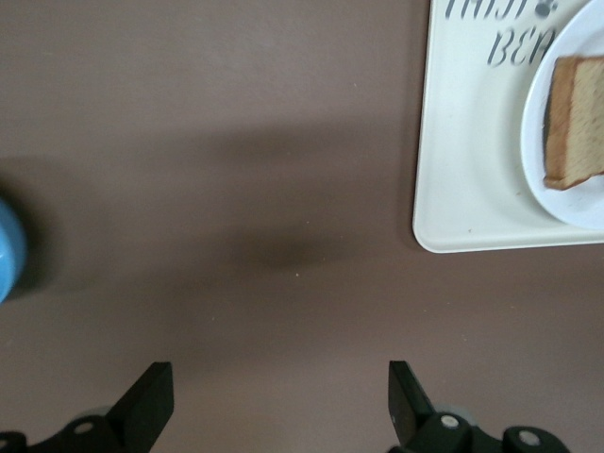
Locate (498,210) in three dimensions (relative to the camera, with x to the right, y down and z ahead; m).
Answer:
(0.203, -0.021, 0.381)

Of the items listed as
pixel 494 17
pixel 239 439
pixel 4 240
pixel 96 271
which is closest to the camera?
pixel 4 240

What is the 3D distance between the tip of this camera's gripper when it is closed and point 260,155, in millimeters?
219

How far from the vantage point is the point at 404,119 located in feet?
1.113

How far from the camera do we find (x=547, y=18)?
32.5 centimetres

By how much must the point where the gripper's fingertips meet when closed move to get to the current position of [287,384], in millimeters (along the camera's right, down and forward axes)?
(-10, 118, 263)

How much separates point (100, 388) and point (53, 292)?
125mm

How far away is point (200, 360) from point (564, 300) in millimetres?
428

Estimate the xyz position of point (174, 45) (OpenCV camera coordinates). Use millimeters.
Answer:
(-108, -153, 299)

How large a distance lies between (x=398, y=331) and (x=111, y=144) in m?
0.352

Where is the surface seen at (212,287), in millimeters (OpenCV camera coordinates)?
(-95, 58, 376)

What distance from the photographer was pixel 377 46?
0.316 metres

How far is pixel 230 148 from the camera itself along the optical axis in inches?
13.07

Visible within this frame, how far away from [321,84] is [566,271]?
1.141ft

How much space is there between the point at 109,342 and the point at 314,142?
0.298 metres

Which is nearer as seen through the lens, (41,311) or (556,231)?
(41,311)

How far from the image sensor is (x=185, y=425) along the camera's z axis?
0.432 meters

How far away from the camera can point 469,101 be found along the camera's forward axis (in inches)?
13.43

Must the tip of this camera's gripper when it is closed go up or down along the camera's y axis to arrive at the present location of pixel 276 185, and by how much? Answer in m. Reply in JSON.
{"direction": "up", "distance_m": 0.105}

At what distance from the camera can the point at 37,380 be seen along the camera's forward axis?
0.392 m

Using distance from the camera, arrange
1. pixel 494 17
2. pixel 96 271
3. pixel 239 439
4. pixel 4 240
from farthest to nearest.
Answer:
pixel 239 439 → pixel 96 271 → pixel 494 17 → pixel 4 240

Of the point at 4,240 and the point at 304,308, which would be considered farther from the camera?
the point at 304,308

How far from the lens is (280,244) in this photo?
0.368 metres

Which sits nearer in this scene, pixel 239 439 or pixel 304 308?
pixel 304 308

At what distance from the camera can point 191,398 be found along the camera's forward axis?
1.380 feet

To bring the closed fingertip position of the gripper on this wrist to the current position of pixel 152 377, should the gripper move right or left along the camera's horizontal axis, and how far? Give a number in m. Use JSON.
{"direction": "left", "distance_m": 0.046}

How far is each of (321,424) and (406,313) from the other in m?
0.180
